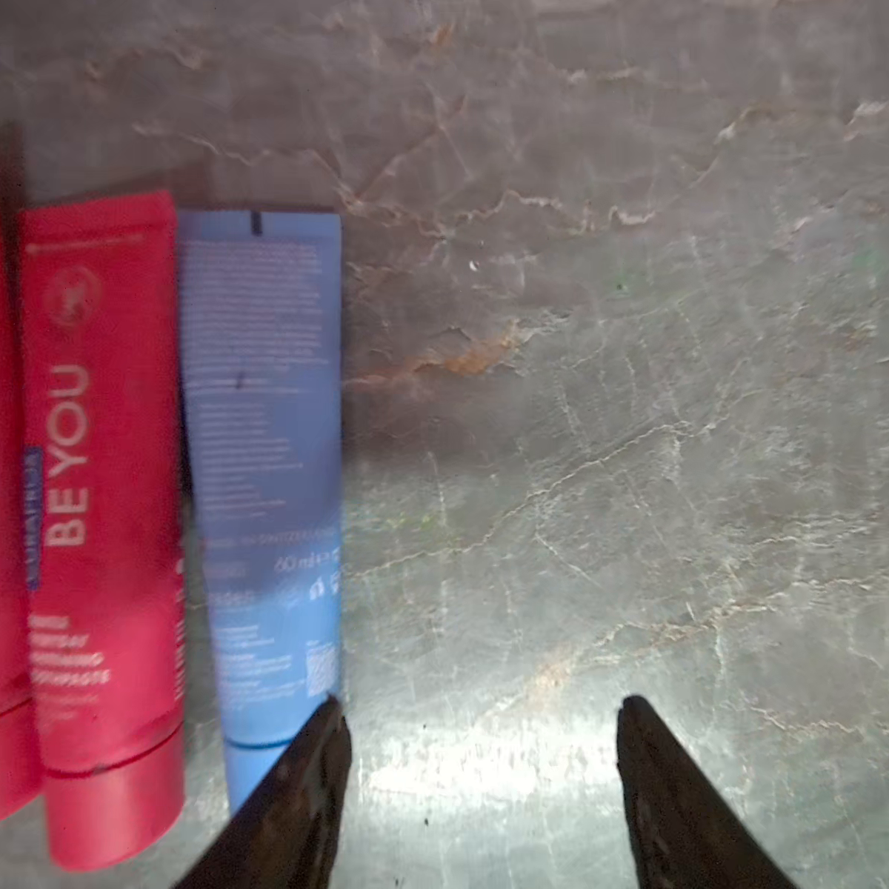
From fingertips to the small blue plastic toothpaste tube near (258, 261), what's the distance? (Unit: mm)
121 mm
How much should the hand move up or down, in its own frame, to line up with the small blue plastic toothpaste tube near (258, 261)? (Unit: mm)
up 68 mm
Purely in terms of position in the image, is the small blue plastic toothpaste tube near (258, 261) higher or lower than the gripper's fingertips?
higher
